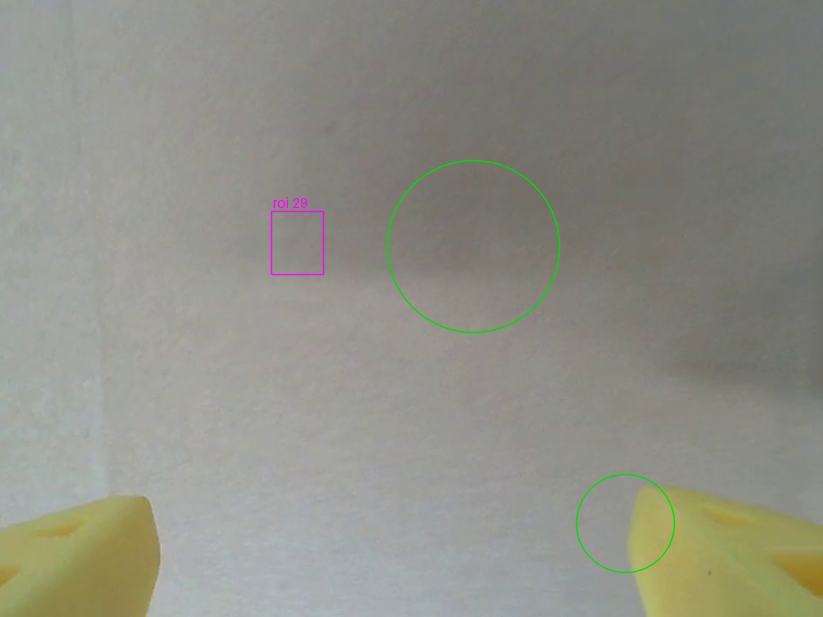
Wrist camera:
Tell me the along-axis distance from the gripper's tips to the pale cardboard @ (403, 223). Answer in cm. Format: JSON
{"estimate_cm": 5.7}
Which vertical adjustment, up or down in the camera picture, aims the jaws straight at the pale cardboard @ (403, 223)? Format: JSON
{"estimate": "up"}
